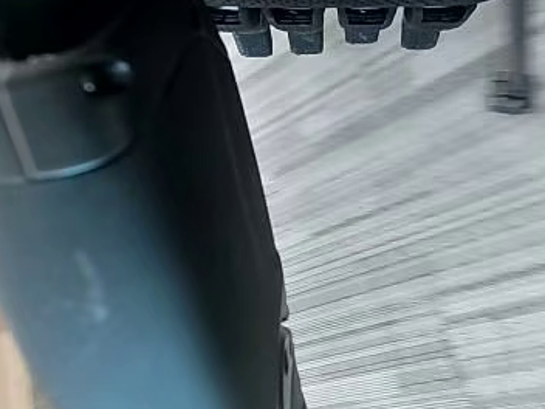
Prompt: How far away from the viewer does pixel (48, 268) sit (cm)? Digits only.
Response: 5.8

Prompt: How far away from the viewer does the thin dark chair leg near (516, 44) sit (cm)? Digits only.
Response: 57.0

Prompt: How far away from the viewer does pixel (304, 298) sit (cm)? Digits only.
Response: 78.9

Prompt: How far away from the viewer does pixel (406, 383) sit (cm)? Digits only.
Response: 67.3

Prompt: How far away from the viewer does pixel (229, 357) sit (cm)? Digits only.
Response: 7.1

Prompt: How far away from the viewer does pixel (517, 397) sit (cm)? Digits only.
Response: 57.5

